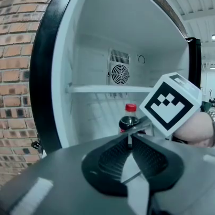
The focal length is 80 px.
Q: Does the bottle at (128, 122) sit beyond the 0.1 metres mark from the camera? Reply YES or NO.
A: YES.
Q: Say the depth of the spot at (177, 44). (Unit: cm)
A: 17.3
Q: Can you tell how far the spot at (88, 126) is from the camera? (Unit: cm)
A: 32.5
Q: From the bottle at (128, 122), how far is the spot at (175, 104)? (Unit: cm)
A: 13.5
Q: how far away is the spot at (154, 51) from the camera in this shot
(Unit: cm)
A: 27.1
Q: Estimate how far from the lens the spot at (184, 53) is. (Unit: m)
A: 0.171
